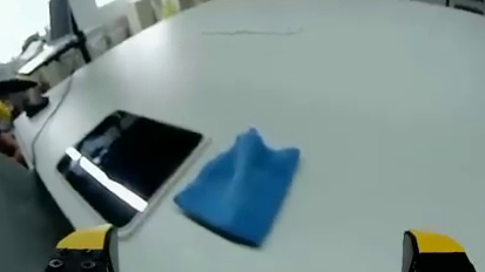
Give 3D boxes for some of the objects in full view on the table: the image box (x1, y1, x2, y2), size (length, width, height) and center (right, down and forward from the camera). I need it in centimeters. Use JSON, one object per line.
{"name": "blue cloth", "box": [174, 129, 299, 246], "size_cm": [10.8, 8.9, 1.7], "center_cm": [0.1, 4.6, 23.2]}

